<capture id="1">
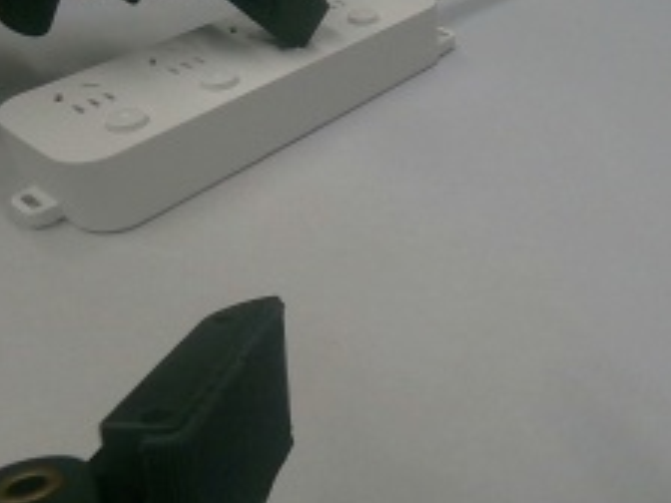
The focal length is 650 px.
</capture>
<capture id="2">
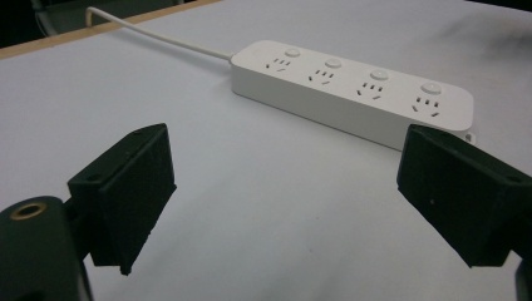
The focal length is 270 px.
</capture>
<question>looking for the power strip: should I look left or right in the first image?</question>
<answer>Left</answer>
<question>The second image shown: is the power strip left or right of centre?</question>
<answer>Right</answer>
